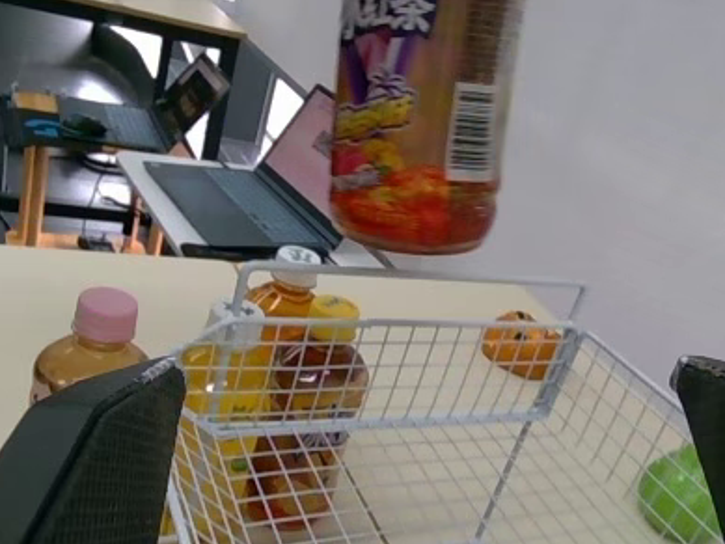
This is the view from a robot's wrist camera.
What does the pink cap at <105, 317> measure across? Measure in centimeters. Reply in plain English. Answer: The breadth of the pink cap at <105, 317> is about 3.0 centimeters.
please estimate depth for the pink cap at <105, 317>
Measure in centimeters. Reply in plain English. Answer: Relative to the camera, the pink cap at <105, 317> sits at a depth of 36.4 centimeters.
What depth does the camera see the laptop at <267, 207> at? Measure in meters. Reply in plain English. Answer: The z-distance from the camera to the laptop at <267, 207> is 1.292 meters.
